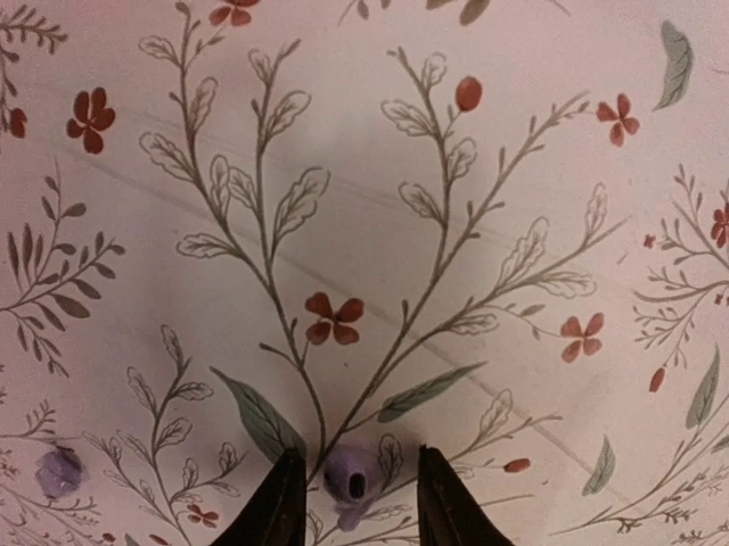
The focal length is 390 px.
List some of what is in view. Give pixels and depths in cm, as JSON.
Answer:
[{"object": "small pale purple earbud", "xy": [351, 482], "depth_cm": 9.4}]

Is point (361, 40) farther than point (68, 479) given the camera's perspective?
No

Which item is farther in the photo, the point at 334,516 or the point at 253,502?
the point at 334,516

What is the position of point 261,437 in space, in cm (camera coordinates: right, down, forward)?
(-2.7, 4.5, 9.5)

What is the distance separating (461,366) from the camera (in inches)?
3.49

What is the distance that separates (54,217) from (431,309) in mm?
102

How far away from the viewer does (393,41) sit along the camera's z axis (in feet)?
0.24

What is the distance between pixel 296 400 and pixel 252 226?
0.04m

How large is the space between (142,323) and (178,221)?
29 millimetres

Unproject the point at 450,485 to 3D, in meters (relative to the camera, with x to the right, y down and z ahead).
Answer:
(0.019, 0.046, 0.073)

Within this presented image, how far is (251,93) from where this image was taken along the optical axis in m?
0.08

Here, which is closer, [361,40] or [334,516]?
[361,40]

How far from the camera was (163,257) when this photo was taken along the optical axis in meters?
0.08

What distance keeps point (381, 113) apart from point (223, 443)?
9.3 centimetres

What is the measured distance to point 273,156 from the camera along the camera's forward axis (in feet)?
0.26

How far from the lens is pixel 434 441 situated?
0.308ft

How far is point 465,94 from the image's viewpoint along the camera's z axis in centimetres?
7.5

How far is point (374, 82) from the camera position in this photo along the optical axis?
7.5cm
